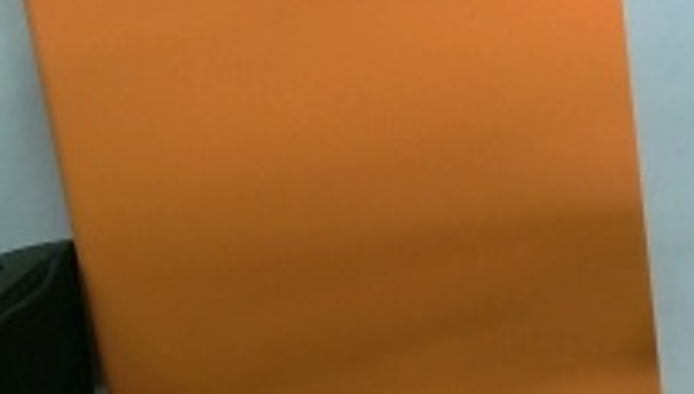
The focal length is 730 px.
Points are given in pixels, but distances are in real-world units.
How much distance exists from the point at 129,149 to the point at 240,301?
0.075 ft

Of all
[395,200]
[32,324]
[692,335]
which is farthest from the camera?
[692,335]

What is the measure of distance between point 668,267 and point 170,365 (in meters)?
0.08

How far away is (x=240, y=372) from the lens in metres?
0.09

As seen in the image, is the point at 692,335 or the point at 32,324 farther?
the point at 692,335

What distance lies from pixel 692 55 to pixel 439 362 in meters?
0.06

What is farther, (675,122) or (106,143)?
(675,122)

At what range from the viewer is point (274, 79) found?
93mm

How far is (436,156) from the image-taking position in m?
0.10

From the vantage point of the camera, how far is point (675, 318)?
0.12m

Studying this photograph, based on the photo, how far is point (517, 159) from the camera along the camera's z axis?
0.323 feet

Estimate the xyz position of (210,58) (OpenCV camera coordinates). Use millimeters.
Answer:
(-16, -16, 91)

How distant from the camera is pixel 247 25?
0.302 feet

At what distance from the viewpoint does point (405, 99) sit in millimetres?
96

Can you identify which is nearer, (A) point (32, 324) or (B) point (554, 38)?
(A) point (32, 324)

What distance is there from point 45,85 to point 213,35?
20mm

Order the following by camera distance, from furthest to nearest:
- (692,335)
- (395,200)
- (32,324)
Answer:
(692,335), (395,200), (32,324)

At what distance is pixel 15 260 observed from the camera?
80 mm

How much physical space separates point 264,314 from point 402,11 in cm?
4.2

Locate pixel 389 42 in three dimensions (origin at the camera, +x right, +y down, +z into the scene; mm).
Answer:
(5, -19, 95)

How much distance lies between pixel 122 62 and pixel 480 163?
46 millimetres

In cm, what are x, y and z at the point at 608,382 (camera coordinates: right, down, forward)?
(3.8, 2.7, 10.1)

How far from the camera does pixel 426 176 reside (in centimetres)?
9.6
